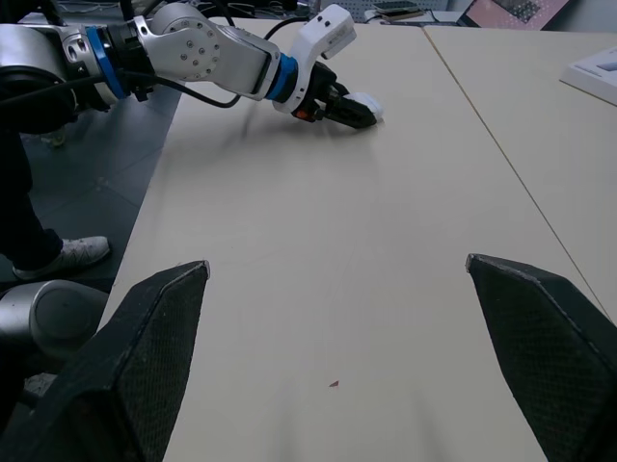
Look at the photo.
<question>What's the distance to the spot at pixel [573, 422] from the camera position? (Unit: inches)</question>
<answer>2.5 inches.</answer>
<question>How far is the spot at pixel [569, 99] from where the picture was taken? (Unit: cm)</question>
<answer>54.3 centimeters.</answer>
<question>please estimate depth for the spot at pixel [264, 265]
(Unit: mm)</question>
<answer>308 millimeters.</answer>
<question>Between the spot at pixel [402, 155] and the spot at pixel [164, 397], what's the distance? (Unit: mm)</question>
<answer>397 millimeters.</answer>
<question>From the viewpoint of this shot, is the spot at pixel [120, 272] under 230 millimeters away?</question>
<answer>No.</answer>
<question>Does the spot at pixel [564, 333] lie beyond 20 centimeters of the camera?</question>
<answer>No.</answer>
